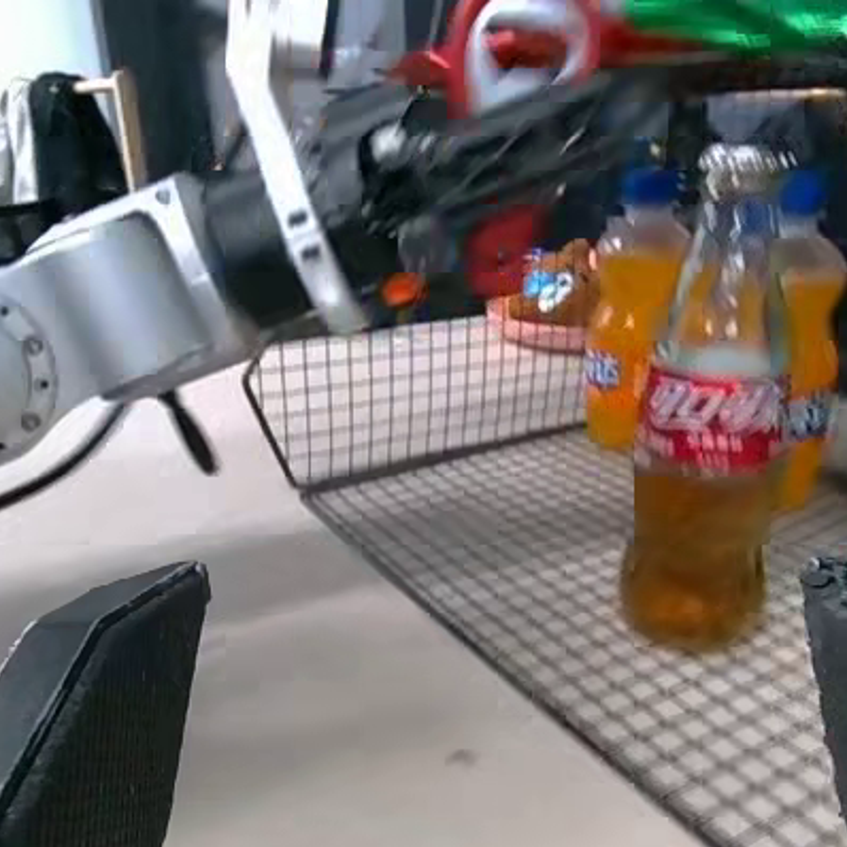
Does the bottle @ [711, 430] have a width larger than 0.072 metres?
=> No.
